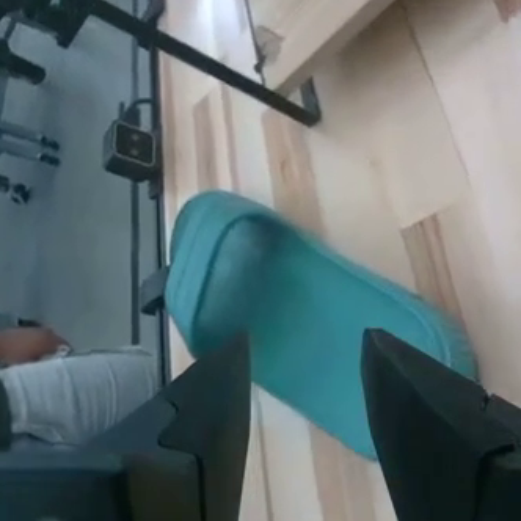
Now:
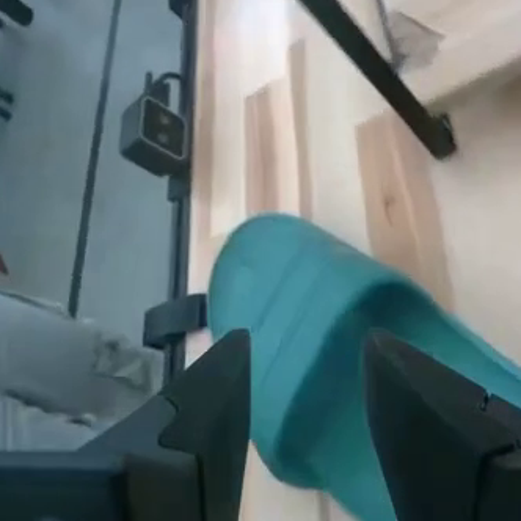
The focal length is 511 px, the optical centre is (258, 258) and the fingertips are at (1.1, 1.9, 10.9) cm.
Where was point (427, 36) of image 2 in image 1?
[276, 39]
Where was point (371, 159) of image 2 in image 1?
[271, 136]
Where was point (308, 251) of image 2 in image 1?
[214, 208]
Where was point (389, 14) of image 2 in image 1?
[255, 28]
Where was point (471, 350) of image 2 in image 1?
[333, 266]
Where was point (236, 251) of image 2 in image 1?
[182, 222]
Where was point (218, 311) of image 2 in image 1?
[174, 267]
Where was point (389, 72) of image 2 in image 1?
[247, 73]
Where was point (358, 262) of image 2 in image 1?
[244, 208]
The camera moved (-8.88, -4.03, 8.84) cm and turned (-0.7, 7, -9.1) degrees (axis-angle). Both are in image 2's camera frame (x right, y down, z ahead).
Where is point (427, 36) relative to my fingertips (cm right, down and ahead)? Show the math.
In image 1: (276, 39)
Lens distortion: small
With the camera's turn undone = (276, 39) rotated by (0.7, -7, 9.1) degrees = (249, 32)
Disparity in x = 249 − 427 = -178 px
Pixels from centre = 249 − 258 = -9 px
Depth = (focal length × move right − pixels from centre × move ahead) ÷ disparity = (511 × (-8.88) − (-9) × 8.84) ÷ (-178) = (-4537.68 − (-79.56)) ÷ (-178) = -4458.12 ÷ (-178) = 25.0 cm
Right of the camera = (x − centre x) × depth ÷ focal length = (427 − 258) × 25.0 ÷ 511 = 8.3 cm
Down from the camera = (y − centre y) × depth ÷ focal length = (36 − 258) × 25.0 ÷ 511 = -10.9 cm
Offset = (right, down, depth) − fingertips = (8.3, -10.9, 25.0) − (1.1, 1.9, 10.9) = (7.2, -12.8, 14.1) cm
Would the fingertips close on that exact spot? no
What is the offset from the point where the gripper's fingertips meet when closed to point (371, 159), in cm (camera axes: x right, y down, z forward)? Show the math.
In image 1: (271, 136)
Lens distortion: small
With the camera's turn undone = (271, 136) rotated by (0.7, -7, 9.1) degrees = (228, 128)
Disparity in x = 228 − 371 = -143 px
Pixels from centre = 228 − 258 = -30 px
Depth = (focal length × move right − pixels from centre × move ahead) ÷ disparity = (511 × (-8.88) − (-30) × 8.84) ÷ (-143) = (-4537.68 − (-265.2)) ÷ (-143) = -4272.48 ÷ (-143) = 29.9 cm
Right of the camera = (x − centre x) × depth ÷ focal length = (371 − 258) × 29.9 ÷ 511 = 6.6 cm
Down from the camera = (y − centre y) × depth ÷ focal length = (159 − 258) × 29.9 ÷ 511 = -5.8 cm
Offset = (right, down, depth) − fingertips = (6.6, -5.8, 29.9) − (1.1, 1.9, 10.9) = (5.5, -7.7, 19.0) cm
Would the fingertips close on that exact spot? no
